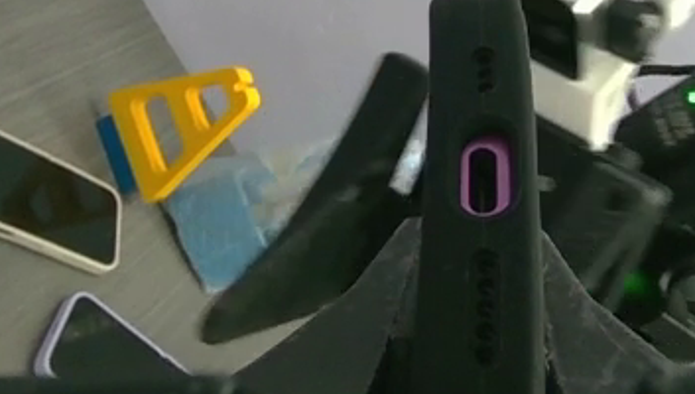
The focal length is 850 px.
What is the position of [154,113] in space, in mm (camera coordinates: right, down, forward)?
(-161, -74, 760)

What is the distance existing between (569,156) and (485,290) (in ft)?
0.690

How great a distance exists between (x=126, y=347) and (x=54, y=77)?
0.749ft

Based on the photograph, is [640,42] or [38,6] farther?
[38,6]

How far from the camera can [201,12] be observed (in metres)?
0.897

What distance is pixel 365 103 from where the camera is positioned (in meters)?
0.319

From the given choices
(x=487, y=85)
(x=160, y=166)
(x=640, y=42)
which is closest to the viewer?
(x=487, y=85)

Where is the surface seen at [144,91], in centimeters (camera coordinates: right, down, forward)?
(-16.2, -8.8, 72.5)

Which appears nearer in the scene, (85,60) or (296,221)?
(296,221)

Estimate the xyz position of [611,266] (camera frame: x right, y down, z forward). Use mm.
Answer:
(89, 24, 279)

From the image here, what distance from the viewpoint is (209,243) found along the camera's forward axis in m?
0.764

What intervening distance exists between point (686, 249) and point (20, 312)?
444mm

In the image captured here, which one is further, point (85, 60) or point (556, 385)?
point (85, 60)

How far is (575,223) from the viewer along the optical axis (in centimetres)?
27.6

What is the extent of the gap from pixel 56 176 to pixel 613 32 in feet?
1.643

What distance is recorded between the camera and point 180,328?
73.6 centimetres

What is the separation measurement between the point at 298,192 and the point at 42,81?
0.721 feet

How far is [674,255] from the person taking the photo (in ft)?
1.228

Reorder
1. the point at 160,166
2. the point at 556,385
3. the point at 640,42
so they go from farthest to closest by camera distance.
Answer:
the point at 160,166 → the point at 640,42 → the point at 556,385

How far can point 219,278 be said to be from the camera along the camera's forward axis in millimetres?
771

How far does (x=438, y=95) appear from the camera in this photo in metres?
0.103

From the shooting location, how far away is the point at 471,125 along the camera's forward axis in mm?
100

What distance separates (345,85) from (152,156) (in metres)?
0.234
